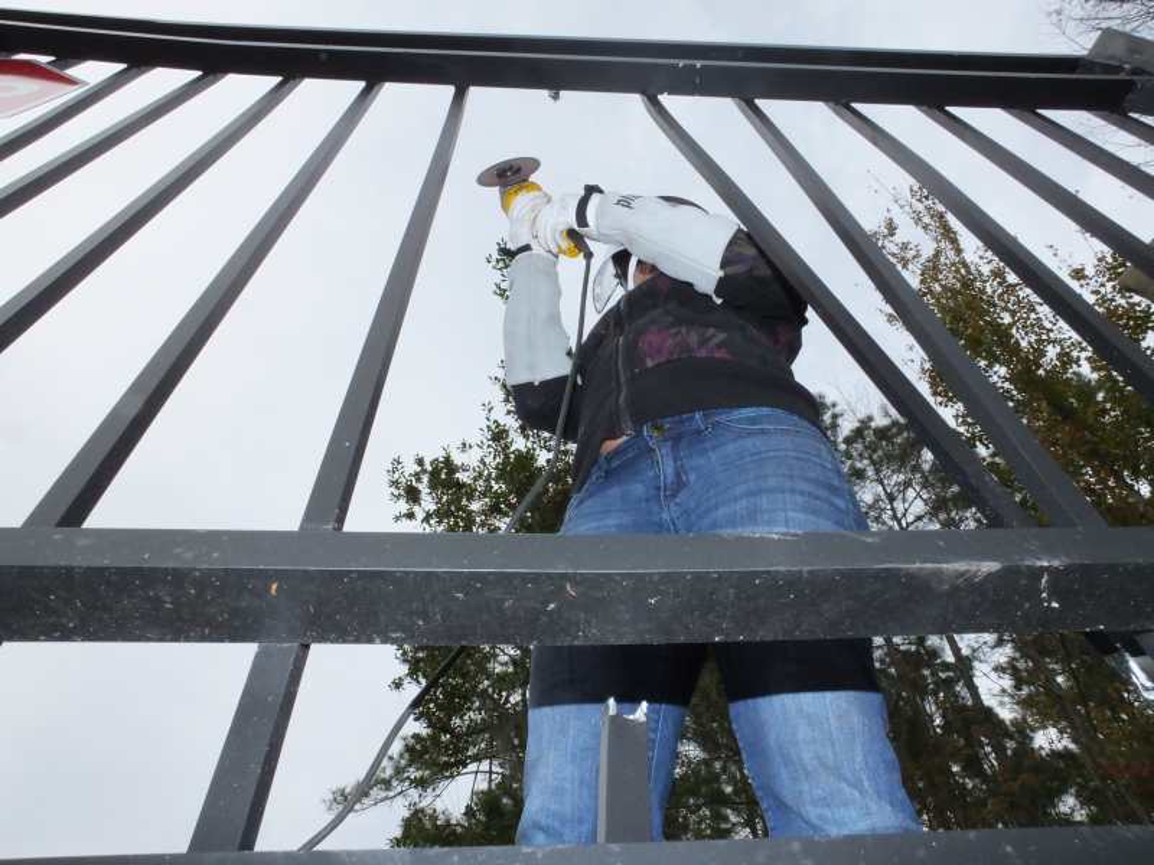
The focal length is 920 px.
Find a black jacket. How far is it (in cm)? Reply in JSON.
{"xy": [680, 356], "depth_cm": 142.7}
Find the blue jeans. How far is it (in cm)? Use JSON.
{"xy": [772, 728], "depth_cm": 107.9}
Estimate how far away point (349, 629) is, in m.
0.67
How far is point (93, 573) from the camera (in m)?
0.64
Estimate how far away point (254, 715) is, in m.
0.75
